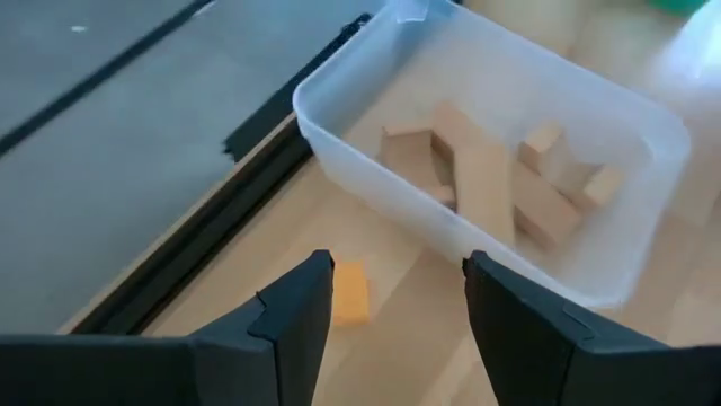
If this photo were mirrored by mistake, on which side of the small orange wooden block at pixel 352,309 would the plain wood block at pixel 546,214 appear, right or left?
Left

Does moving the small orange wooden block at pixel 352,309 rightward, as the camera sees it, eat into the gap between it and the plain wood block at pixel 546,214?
Yes

